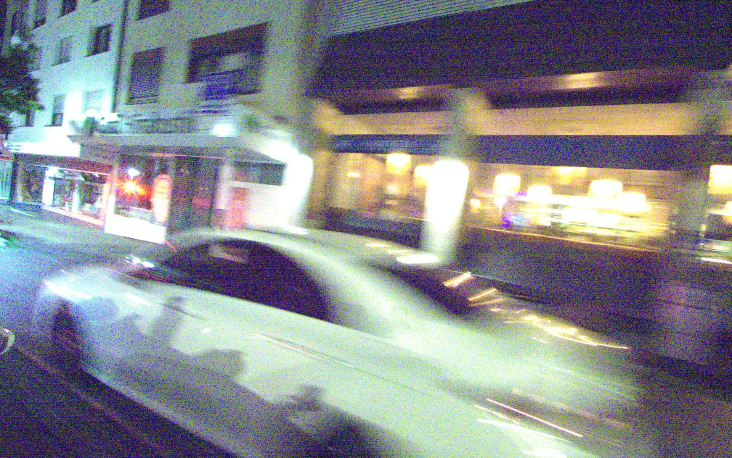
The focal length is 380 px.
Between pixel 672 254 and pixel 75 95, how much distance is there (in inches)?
878

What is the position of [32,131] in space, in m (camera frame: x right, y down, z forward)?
(-17.74, -5.48, 19.95)

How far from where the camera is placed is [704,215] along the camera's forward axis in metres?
5.14

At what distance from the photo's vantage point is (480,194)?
8018mm

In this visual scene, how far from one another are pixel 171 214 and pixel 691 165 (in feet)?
43.6

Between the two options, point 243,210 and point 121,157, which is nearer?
point 243,210

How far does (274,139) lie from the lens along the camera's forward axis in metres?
8.94

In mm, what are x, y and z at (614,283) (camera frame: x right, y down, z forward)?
(3864, 671, 5891)

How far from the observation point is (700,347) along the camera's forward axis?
511 cm

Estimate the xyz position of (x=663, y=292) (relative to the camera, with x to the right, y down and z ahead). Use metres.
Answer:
(4.36, 0.76, 5.55)

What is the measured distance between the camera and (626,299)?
227 inches

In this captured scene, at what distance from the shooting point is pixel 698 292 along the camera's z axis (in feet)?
16.0

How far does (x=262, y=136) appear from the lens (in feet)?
28.3

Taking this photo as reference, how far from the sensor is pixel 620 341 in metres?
5.61

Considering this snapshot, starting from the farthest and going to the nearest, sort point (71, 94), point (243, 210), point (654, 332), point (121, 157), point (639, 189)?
point (71, 94) > point (121, 157) > point (639, 189) > point (243, 210) > point (654, 332)

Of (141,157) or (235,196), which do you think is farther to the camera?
(141,157)

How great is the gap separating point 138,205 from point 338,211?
8933mm

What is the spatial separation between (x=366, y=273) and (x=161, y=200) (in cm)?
1442

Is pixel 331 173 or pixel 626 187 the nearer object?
pixel 331 173

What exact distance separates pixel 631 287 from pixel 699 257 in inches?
42.1

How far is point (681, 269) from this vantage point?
5.20 meters

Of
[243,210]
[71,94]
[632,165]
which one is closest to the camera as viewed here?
[632,165]

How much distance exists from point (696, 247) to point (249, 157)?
28.8 feet
